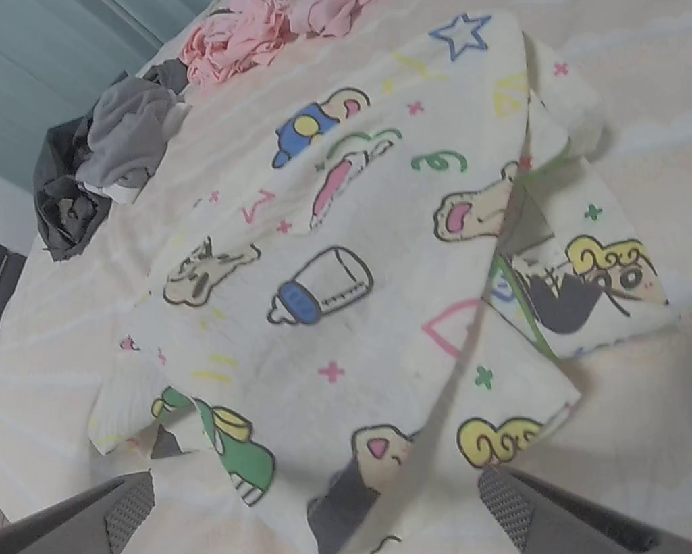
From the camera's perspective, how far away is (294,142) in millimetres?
187

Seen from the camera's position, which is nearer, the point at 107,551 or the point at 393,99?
the point at 107,551

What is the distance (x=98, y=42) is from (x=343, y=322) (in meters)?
1.88

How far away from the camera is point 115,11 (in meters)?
1.10

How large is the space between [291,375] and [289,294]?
2.9 centimetres

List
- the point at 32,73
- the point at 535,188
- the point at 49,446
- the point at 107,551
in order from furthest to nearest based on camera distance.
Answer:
the point at 32,73
the point at 49,446
the point at 535,188
the point at 107,551

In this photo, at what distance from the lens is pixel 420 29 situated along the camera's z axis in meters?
0.26

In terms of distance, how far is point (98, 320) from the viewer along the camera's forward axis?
336mm

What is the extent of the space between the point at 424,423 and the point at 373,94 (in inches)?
5.95

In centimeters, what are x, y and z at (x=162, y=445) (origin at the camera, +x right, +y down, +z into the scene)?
(-11.9, 10.9, 19.3)

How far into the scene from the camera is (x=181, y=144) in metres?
0.42

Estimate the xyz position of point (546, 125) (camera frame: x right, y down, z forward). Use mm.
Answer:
(79, -60, 124)

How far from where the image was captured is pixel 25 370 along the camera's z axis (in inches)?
17.51

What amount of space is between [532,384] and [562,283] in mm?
32

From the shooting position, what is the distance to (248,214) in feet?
0.59

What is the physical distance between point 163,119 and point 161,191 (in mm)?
167

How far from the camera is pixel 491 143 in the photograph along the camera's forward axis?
0.13 meters

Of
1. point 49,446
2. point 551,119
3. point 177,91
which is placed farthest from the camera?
point 177,91

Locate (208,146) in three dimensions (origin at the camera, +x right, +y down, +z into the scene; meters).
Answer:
(-0.151, -0.149, 0.363)

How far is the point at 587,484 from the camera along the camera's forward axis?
0.10m

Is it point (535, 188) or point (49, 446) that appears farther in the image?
point (49, 446)

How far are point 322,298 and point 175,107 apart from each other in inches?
20.30

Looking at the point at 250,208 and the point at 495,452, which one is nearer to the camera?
the point at 495,452
